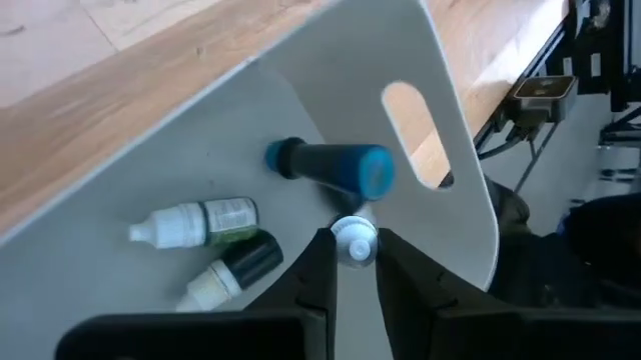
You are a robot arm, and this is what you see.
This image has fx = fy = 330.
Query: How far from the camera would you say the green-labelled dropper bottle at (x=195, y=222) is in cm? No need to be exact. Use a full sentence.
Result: The green-labelled dropper bottle at (x=195, y=222) lies at roughly 13 centimeters from the camera.
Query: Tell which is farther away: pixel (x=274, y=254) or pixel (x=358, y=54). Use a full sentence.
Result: In this photo, of pixel (x=274, y=254) and pixel (x=358, y=54), the more distant one is pixel (x=274, y=254).
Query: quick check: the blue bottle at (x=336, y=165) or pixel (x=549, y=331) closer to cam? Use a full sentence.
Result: Between pixel (x=549, y=331) and the blue bottle at (x=336, y=165), the nearer to the camera turns out to be pixel (x=549, y=331).
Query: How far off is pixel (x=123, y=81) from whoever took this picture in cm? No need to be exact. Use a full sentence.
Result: Pixel (x=123, y=81) sits 12 centimeters from the camera.
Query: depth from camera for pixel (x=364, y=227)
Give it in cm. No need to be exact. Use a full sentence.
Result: From the lens, pixel (x=364, y=227) is about 10 centimeters away.
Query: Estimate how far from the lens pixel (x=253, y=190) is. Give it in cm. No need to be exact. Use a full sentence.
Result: The estimated depth of pixel (x=253, y=190) from the camera is 16 centimeters.
